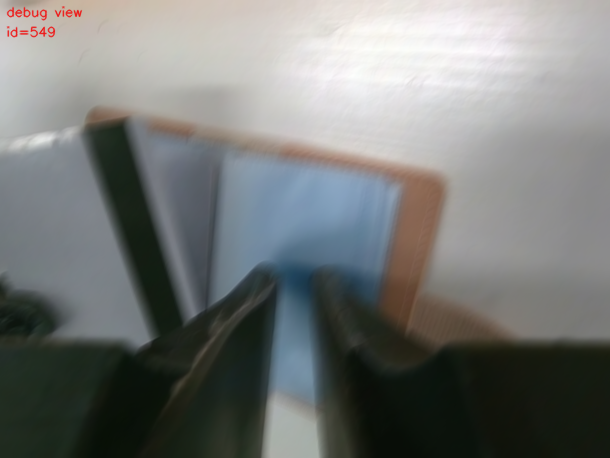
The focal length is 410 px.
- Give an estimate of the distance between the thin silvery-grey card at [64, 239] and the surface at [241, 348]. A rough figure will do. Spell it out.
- eight centimetres
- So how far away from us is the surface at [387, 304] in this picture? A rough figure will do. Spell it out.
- fifteen centimetres
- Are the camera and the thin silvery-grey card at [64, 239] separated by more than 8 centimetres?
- yes
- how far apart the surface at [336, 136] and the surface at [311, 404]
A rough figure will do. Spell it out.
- eleven centimetres
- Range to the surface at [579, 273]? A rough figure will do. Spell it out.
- twelve centimetres
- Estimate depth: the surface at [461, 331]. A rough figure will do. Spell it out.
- fourteen centimetres
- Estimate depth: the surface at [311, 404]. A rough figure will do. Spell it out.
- seventeen centimetres
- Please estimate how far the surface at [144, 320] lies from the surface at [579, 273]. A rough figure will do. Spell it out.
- fourteen centimetres
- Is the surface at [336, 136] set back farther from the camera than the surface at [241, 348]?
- yes
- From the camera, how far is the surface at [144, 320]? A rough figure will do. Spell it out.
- fifteen centimetres
